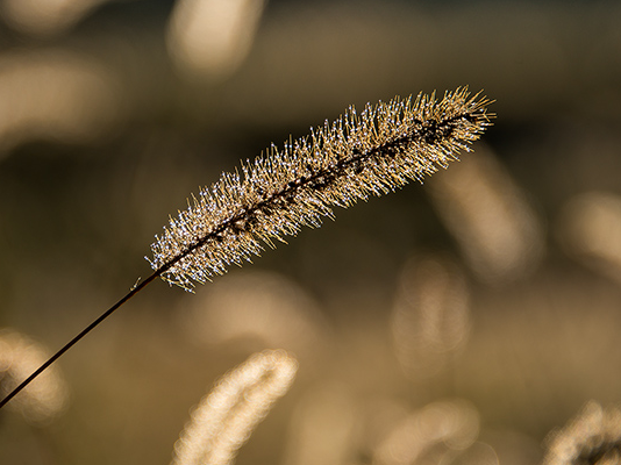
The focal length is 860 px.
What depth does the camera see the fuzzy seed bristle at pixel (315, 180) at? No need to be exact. Approx. 6 inches.
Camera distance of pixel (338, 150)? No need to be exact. Approx. 6 inches.
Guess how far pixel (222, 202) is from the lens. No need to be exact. Approx. 6 inches.
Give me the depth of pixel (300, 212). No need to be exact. Approx. 6 inches.
